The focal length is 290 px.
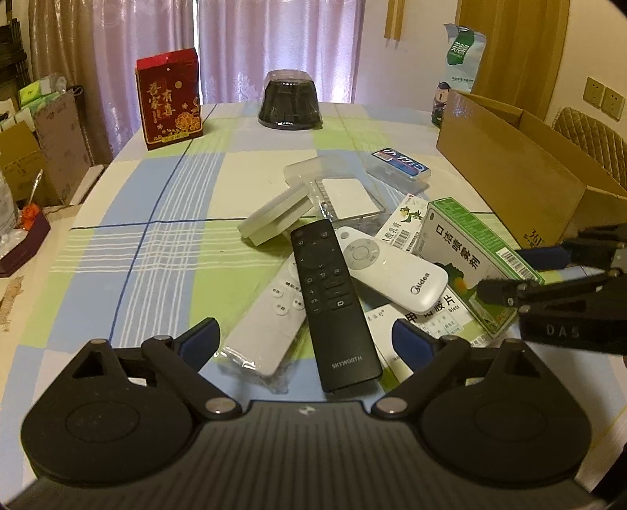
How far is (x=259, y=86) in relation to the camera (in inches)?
52.65

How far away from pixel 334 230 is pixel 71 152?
123.0 cm

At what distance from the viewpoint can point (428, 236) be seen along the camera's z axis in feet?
0.777

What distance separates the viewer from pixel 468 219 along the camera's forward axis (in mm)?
210

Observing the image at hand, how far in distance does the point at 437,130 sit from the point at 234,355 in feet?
2.156

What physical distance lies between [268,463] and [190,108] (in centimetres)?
51.9

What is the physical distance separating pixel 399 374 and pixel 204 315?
0.157 metres

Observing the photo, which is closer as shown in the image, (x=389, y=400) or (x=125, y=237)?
(x=389, y=400)

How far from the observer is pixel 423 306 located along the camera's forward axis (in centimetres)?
19.3

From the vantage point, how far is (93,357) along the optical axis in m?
0.072

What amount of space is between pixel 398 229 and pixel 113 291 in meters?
0.287

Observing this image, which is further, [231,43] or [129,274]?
[231,43]

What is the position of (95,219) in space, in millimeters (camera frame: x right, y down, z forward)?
(-273, -39, 304)

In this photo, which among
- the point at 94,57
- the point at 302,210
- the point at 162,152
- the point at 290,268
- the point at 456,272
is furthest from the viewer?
the point at 94,57

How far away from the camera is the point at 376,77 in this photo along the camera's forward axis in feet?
3.644

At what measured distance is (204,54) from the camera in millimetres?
1155

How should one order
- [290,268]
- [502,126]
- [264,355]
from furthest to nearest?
[502,126] > [290,268] > [264,355]

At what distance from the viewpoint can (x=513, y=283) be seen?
0.495 feet

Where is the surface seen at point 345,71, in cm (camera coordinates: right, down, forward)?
(19.7, -92.6, 131.1)

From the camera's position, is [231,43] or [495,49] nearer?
[495,49]

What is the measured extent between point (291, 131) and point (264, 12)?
109.8 centimetres

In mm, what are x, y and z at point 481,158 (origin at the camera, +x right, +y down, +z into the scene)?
(273, -143, 382)

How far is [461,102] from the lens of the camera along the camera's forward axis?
403 millimetres
